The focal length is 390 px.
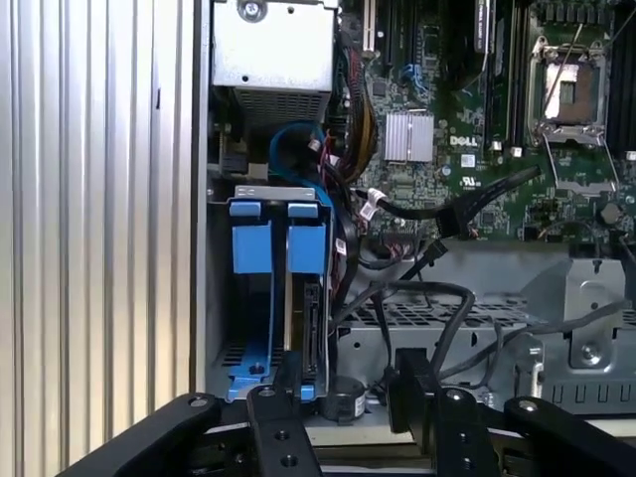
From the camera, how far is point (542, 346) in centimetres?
23.3

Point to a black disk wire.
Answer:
(453, 214)

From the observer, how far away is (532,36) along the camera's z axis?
360 mm

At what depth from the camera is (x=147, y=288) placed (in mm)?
364

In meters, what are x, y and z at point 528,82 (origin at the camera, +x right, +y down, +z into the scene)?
(0.195, -0.149, 0.362)

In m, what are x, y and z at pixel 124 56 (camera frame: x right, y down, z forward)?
(-0.175, -0.169, 0.352)

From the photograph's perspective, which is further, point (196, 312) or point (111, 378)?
point (111, 378)

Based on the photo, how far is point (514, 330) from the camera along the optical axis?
0.912ft

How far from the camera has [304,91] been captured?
0.677 feet

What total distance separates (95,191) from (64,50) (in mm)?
127

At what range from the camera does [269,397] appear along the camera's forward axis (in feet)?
0.353

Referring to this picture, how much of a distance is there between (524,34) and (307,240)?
0.303m

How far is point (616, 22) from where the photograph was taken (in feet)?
1.210

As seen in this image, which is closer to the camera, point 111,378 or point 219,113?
point 219,113

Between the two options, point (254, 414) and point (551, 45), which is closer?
point (254, 414)

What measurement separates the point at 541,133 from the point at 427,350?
23.3 centimetres

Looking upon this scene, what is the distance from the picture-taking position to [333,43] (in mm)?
207

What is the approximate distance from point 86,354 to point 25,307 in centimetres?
6.9
